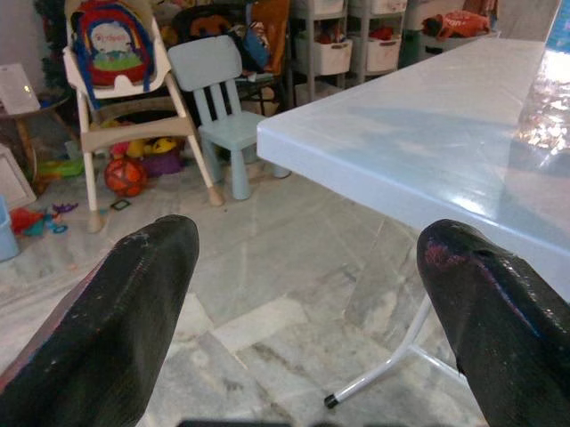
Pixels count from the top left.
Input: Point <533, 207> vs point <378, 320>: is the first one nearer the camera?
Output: Yep.
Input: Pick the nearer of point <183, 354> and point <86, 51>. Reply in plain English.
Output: The nearer one is point <183, 354>.
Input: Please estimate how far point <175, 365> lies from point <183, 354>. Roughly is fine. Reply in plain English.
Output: It's about 3 cm.
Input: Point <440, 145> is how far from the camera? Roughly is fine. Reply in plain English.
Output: That's 42 cm.
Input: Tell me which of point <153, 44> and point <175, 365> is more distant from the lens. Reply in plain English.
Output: Probably point <153, 44>.
